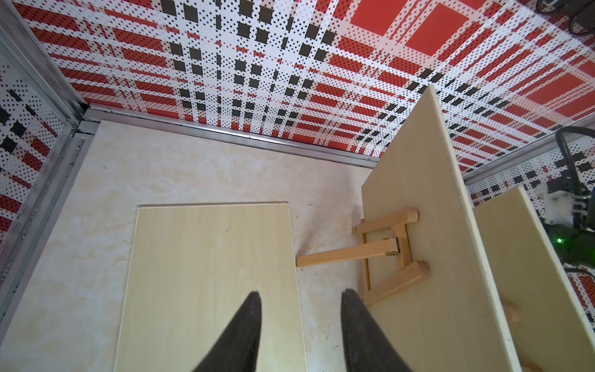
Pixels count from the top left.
Forward gap along the gripper's pointing direction between gripper tips and the board @ [209, 253]? Use centimetres.
24.3 centimetres forward.

How far is the small wooden easel @ [414, 270] beyond where the jaws currently end, along the gripper axis? Use centimetres.
Approximately 12.5 centimetres.

Could you estimate how far the wooden bar @ [368, 250] is from the camera? Use centimetres.
Maybe 32.3 centimetres.

